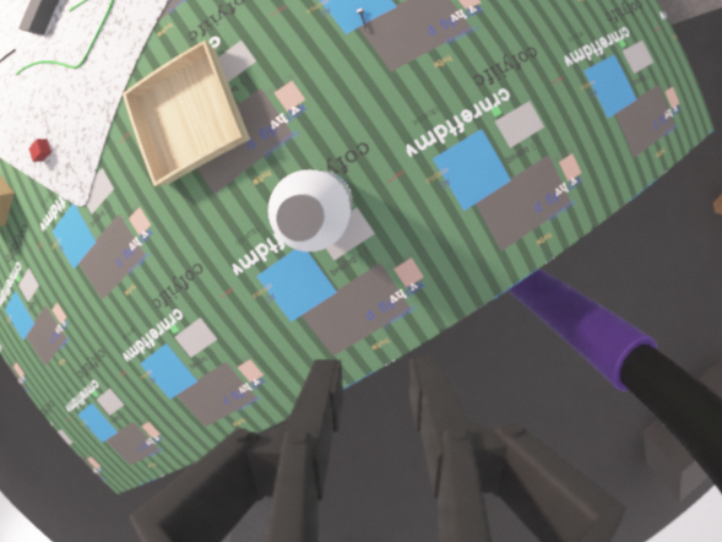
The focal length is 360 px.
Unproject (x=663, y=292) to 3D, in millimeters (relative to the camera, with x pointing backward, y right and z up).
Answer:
(-1249, 1415, -101)

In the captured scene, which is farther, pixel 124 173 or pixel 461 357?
pixel 461 357

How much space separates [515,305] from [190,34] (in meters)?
1.28

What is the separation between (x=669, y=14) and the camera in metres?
0.67

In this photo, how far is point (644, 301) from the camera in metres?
1.26

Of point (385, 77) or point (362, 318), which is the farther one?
point (362, 318)

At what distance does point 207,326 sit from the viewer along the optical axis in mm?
395

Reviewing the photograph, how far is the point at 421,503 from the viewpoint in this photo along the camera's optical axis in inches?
60.76

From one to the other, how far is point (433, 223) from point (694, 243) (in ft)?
5.70

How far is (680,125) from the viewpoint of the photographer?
12.73 inches

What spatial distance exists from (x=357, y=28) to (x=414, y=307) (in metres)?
0.31

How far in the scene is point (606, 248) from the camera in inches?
47.06

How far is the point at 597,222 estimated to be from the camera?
0.36m

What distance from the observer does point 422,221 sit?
0.36 meters

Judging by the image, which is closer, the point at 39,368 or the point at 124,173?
the point at 124,173

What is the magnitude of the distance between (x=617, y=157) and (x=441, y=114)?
22.9cm

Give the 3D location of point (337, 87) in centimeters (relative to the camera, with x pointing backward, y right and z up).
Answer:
(-32.7, -2.4, 18.4)
